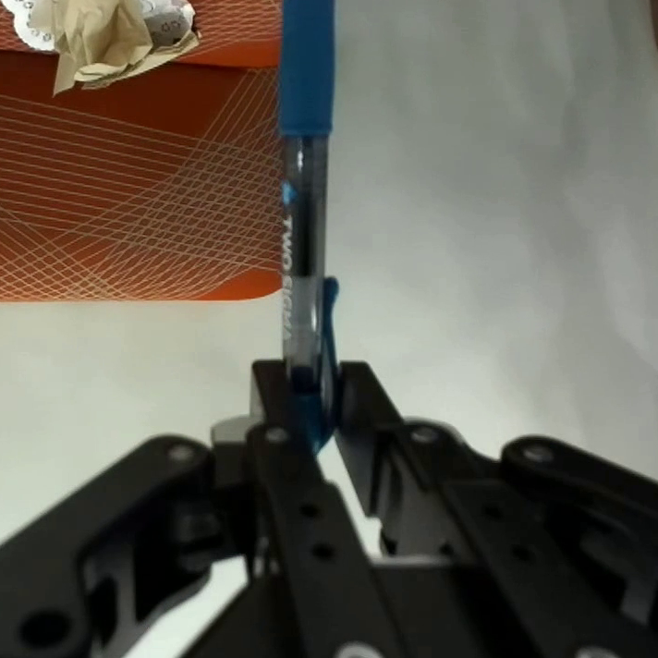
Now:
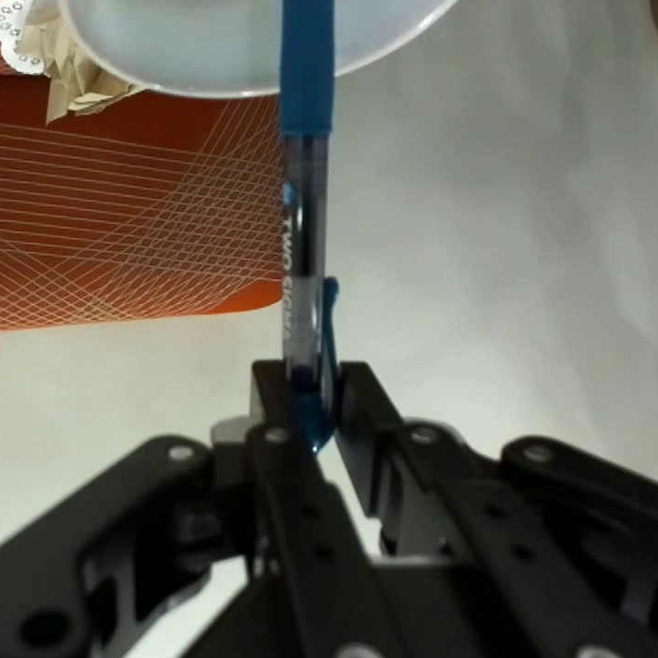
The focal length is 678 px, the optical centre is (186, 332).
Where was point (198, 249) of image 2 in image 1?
[195, 231]
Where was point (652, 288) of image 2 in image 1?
[649, 306]
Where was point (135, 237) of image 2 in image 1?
[134, 215]
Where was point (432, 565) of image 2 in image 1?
on the gripper
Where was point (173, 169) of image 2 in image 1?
[175, 152]
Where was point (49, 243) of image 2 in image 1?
[49, 216]
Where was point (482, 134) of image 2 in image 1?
[484, 146]
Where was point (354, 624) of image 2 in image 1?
on the gripper
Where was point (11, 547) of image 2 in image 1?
on the gripper
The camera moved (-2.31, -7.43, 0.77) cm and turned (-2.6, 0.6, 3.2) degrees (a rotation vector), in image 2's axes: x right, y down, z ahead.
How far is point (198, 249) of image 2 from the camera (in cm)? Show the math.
In image 1: (195, 231)
Lens distortion: small
Corrected for the turn = (195, 231) rotated by (2.6, -0.6, -3.2) degrees = (181, 199)
Parallax in y = 199 − 249 = -50 px
Pixels from centre = 199 − 332 = -133 px
Depth = (focal length × move down − pixels from centre × move ahead) ÷ parallax = (678 × (-7.43) − (-133) × 0.77) ÷ (-50) = (-5037.54 − (-102.41)) ÷ (-50) = -4935.13 ÷ (-50) = 98.7 cm
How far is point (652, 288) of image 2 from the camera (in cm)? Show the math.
In image 1: (649, 306)
Lens distortion: small
Corrected for the turn = (649, 306) rotated by (2.6, -0.6, -3.2) degrees = (637, 250)
Parallax in y = 250 − 288 = -38 px
Pixels from centre = 250 − 332 = -82 px
Depth = (focal length × move down − pixels from centre × move ahead) ÷ parallax = (678 × (-7.43) − (-82) × 0.77) ÷ (-38) = (-5037.54 − (-63.14)) ÷ (-38) = -4974.4 ÷ (-38) = 130.9 cm
